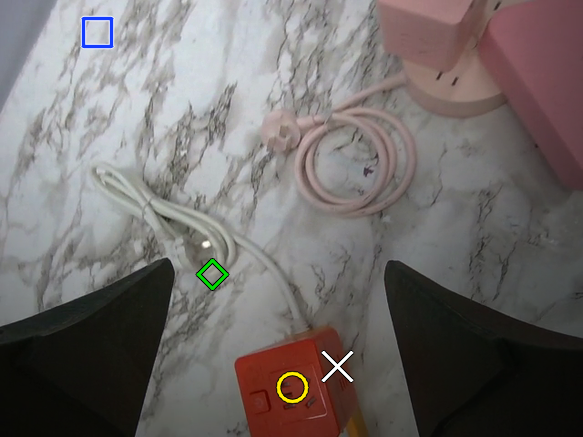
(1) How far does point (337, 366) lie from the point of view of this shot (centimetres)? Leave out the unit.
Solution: 25
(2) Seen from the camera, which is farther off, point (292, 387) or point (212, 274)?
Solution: point (212, 274)
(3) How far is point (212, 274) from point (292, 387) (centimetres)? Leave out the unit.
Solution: 15
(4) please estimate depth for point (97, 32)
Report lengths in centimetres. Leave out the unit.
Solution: 45
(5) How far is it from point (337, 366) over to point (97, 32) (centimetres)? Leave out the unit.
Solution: 49
